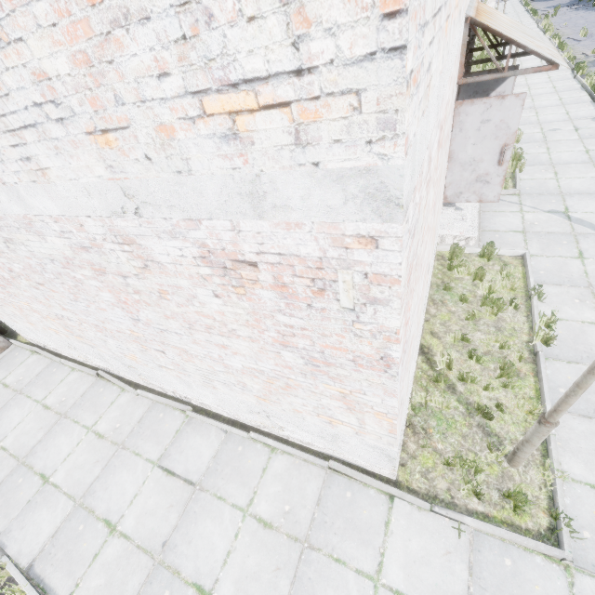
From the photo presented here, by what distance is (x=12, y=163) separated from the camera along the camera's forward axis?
2527 millimetres

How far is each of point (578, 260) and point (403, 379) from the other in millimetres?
6512

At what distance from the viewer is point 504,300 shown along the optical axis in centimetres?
636

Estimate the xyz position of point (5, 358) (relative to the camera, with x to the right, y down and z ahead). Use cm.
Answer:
(-852, 177, 866)

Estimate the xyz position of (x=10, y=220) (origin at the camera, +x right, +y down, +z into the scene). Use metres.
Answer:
(-3.24, -0.87, 3.36)

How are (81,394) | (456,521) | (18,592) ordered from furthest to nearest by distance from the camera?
1. (81,394)
2. (18,592)
3. (456,521)

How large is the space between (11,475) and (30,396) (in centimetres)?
203

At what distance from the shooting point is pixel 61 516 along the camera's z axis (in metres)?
5.12

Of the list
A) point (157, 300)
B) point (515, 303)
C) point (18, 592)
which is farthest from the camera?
point (515, 303)

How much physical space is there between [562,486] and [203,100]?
5.94m

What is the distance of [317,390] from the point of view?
10.9 feet

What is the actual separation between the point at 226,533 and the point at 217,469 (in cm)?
94

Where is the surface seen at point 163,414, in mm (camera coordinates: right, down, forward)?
(-2785, 2419, 6168)

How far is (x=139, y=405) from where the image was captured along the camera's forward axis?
6.45 m

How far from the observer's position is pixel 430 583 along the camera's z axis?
3.62 m

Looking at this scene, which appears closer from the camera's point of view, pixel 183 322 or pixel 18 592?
pixel 183 322

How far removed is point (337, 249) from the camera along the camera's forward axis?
1.80 metres

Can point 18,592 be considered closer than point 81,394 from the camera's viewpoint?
Yes

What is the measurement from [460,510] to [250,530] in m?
2.99

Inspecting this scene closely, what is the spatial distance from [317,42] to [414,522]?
5.17 metres

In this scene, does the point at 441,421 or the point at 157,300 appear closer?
the point at 157,300

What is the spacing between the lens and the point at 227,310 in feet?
9.35

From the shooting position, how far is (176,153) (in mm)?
1771
